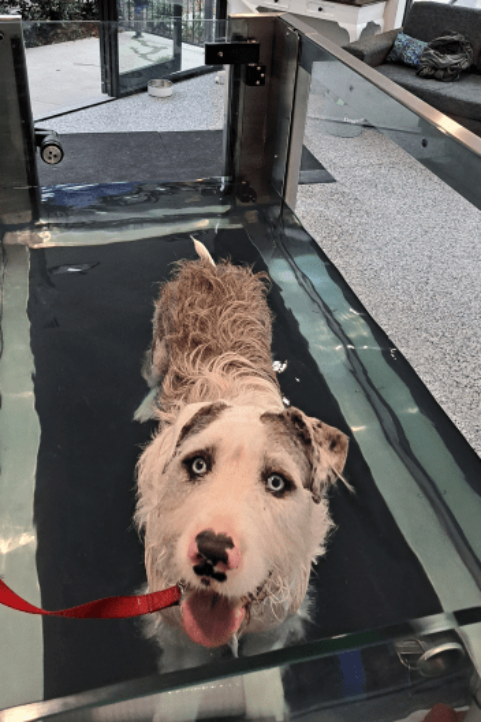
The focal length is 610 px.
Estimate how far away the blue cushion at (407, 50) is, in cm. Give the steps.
Edges: (389, 51), (419, 64)
Actual size ≈ 21.4 cm
Size in pixels = √((419 - 389)² + (64 - 51)²) = 33 px
Depth = focal length · actual size / size in pixels = 610 · 21.4 / 33 = 395.6 cm
